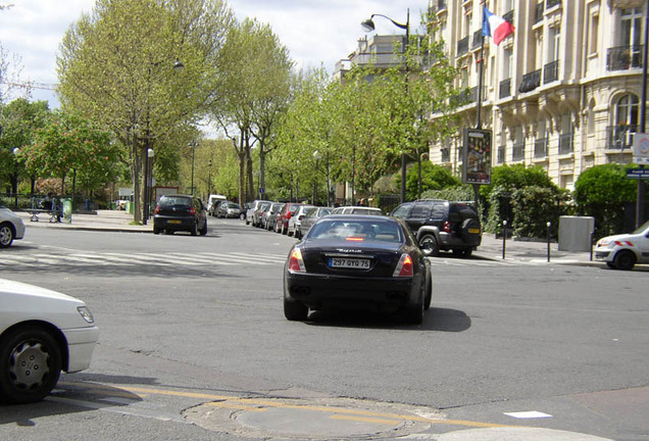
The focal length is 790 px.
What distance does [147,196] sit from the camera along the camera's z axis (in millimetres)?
45656

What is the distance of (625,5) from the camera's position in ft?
112

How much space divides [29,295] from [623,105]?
33144 millimetres

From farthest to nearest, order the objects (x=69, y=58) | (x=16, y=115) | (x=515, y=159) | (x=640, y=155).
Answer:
(x=69, y=58) > (x=515, y=159) > (x=16, y=115) > (x=640, y=155)

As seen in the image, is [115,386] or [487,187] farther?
[487,187]

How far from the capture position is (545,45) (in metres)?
40.0

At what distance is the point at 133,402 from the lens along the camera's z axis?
6.12 metres

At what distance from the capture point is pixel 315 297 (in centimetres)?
1038

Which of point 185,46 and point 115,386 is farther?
point 185,46

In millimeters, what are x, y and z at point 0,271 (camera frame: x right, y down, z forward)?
(-6923, 1079, 16859)

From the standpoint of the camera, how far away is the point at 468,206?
90.3 feet

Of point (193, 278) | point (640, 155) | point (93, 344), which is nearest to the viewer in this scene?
point (93, 344)

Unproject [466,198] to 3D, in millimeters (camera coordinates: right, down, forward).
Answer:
(7228, -1114, 40062)

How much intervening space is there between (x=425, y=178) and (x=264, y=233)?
38.0 feet

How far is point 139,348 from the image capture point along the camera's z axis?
337 inches

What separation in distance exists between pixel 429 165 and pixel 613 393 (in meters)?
43.5

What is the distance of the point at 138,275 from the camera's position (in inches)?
661

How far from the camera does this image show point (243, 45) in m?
59.2

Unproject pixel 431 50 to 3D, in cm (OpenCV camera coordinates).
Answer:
(494, -787, 3656)

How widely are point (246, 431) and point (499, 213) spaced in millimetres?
32877

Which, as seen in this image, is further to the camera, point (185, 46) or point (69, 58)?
point (69, 58)

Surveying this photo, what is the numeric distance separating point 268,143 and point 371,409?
229 feet

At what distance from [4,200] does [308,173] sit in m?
24.5
